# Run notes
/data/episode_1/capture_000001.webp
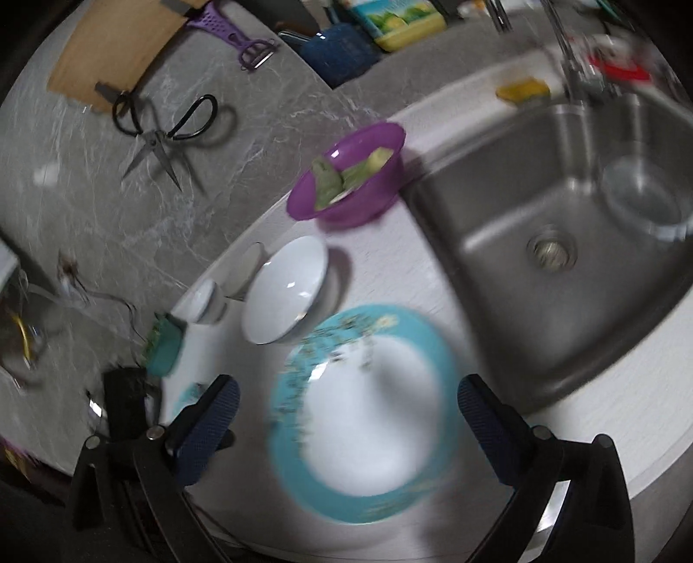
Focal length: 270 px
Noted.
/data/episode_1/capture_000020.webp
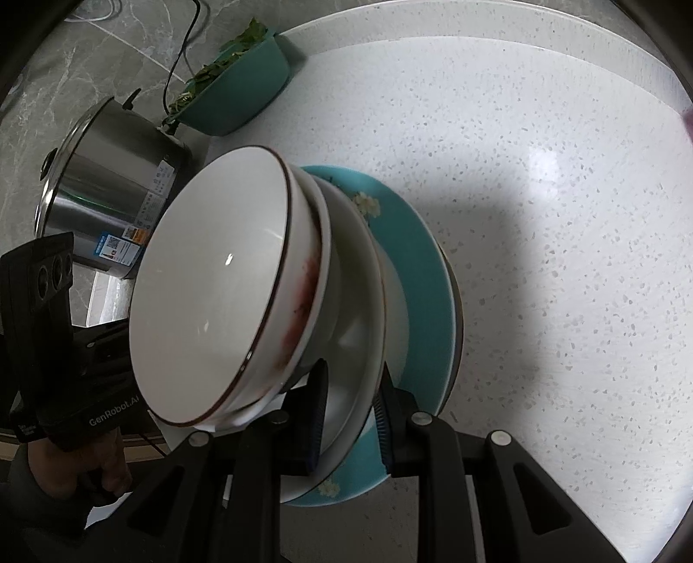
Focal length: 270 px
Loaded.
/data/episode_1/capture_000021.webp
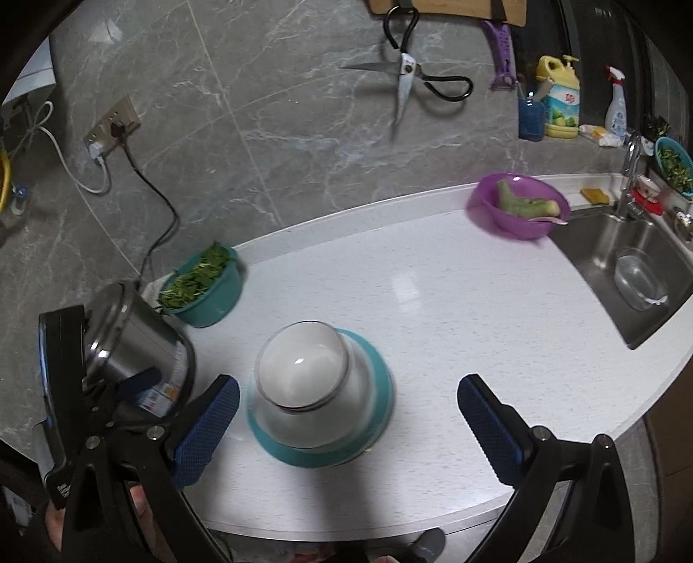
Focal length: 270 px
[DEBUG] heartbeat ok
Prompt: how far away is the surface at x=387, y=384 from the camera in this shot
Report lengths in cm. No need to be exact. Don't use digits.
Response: thirty-three centimetres

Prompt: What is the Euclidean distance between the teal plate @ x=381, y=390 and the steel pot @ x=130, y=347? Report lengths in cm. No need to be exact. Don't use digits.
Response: thirty-seven centimetres

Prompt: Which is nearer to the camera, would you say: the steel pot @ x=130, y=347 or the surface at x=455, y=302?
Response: the steel pot @ x=130, y=347

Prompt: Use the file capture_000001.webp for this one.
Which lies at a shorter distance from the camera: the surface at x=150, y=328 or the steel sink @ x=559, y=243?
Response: the steel sink @ x=559, y=243

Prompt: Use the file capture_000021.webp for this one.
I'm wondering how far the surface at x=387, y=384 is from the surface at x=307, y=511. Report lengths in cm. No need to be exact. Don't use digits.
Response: twenty centimetres

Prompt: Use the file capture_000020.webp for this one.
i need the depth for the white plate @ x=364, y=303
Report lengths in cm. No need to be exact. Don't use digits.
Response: ten centimetres

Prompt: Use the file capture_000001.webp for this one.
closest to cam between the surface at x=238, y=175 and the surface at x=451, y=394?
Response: the surface at x=451, y=394

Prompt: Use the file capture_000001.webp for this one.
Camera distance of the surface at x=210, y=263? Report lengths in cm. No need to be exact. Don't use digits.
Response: fifty-eight centimetres

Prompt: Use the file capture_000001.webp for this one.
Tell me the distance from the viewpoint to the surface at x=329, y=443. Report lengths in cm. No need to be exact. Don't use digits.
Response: twenty-four centimetres

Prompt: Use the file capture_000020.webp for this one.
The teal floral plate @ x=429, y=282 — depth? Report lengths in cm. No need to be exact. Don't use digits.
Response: ten centimetres

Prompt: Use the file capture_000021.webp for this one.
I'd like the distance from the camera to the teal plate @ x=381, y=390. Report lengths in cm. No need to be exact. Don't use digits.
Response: thirty-two centimetres

